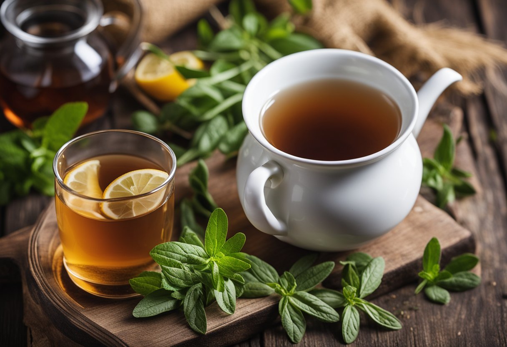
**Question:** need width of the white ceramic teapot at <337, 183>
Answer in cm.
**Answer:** Somewhere near 13.5 centimeters.

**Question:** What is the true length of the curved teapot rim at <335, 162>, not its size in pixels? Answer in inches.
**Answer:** Somewhere around 4.4 inches.

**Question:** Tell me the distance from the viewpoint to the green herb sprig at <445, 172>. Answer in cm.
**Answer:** About 68.7 centimeters.

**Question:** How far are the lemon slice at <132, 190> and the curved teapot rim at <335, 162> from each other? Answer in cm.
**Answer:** About 13.7 centimeters apart.

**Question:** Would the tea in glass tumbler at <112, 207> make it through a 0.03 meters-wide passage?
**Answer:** no

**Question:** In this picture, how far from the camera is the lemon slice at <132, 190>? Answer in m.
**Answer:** The depth is 0.575 meters.

